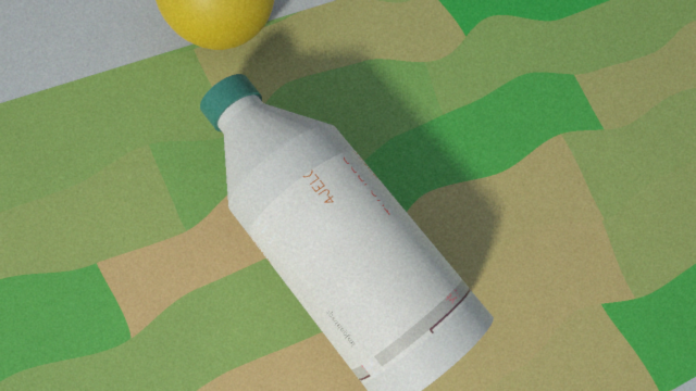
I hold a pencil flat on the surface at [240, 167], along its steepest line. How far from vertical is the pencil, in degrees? 38°
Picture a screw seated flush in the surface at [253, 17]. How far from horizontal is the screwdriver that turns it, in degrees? 12°
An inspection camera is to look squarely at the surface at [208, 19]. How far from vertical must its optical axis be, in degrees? 65°
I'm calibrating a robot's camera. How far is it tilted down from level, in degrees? 71°
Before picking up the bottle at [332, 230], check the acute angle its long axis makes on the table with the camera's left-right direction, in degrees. 51°
